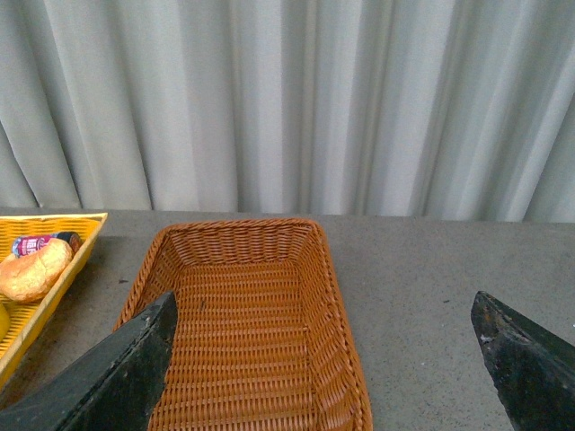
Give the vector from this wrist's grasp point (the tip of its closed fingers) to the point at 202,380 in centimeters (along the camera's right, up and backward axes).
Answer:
(-9.7, -14.5, -27.0)

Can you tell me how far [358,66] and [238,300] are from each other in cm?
40.7

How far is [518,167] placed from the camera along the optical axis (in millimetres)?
646

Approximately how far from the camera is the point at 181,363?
0.39m

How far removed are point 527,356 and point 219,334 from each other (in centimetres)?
38.6

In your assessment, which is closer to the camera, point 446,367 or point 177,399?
point 177,399

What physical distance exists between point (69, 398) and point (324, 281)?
0.39 meters

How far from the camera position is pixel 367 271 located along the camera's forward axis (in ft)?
1.81

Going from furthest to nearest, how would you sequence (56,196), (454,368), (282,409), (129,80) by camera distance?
1. (56,196)
2. (129,80)
3. (454,368)
4. (282,409)

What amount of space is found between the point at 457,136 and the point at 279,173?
0.33 metres

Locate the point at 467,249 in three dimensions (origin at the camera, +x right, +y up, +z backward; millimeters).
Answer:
(308, -50, -609)

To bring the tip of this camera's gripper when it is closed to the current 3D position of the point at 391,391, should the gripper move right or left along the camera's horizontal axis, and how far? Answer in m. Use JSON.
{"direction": "right", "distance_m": 0.101}

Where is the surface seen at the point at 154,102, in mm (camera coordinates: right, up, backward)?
(-230, 201, -610)

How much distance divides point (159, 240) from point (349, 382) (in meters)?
0.32

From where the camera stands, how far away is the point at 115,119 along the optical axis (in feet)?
1.97

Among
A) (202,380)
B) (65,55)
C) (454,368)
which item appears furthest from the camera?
(65,55)

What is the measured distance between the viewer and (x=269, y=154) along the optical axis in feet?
2.15

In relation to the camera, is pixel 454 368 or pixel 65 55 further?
pixel 65 55

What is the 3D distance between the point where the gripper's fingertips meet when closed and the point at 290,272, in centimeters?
42.7

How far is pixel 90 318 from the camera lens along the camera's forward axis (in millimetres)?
463

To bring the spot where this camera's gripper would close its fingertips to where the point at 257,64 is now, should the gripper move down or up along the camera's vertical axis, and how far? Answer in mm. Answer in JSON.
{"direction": "up", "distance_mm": 275}

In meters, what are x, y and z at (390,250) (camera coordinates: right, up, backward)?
(0.172, -0.052, -0.601)

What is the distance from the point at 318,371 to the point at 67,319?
1.089ft

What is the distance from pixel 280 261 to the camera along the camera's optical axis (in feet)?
1.79

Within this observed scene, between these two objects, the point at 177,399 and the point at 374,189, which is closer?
the point at 177,399

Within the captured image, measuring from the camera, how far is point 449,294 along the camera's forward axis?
1.671ft

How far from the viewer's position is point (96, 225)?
56.5 cm
